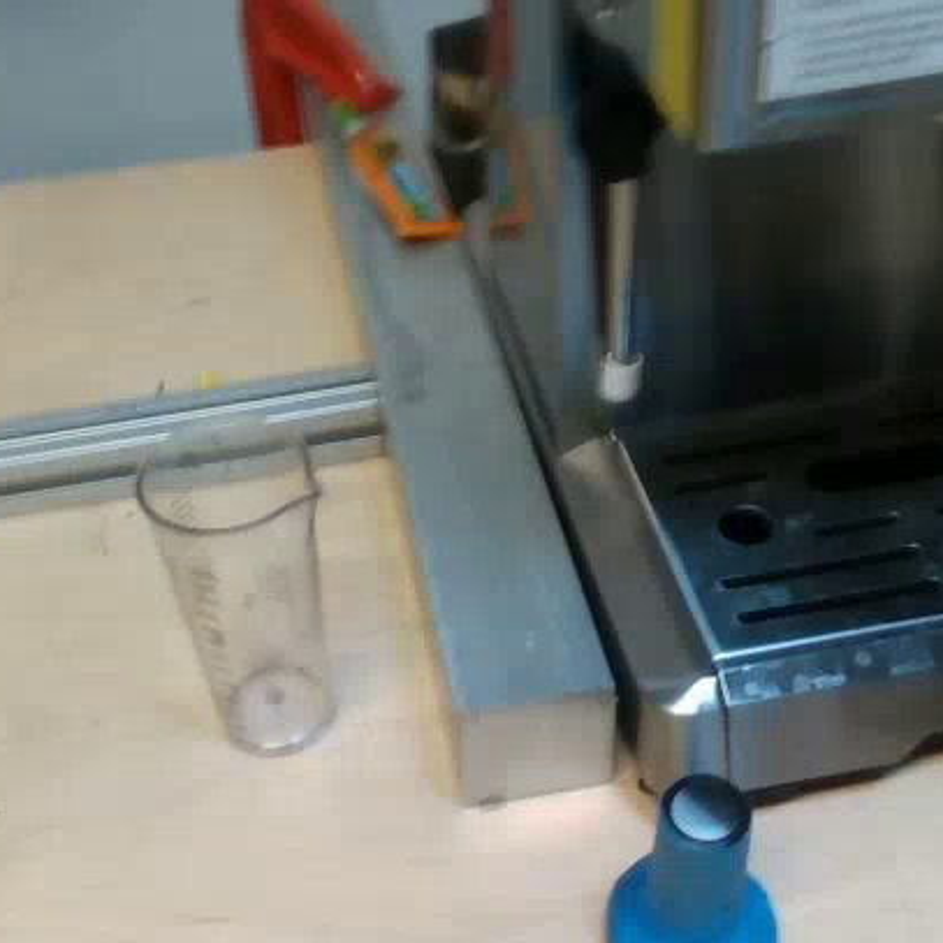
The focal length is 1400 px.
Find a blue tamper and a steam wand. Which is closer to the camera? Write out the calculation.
Blue tamper: pixel (693, 893), depth ≈ 38.1 cm
Steam wand: pixel (619, 256), depth ≈ 44.9 cm
Depths: 38.1 < 44.9
Closer to the camera: blue tamper
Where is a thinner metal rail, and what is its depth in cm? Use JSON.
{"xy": [22, 452], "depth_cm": 56.7}
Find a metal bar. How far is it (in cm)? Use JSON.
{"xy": [485, 534], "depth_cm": 48.1}
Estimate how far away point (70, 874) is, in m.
0.45
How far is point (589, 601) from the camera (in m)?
0.47
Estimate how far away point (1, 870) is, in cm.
45.8
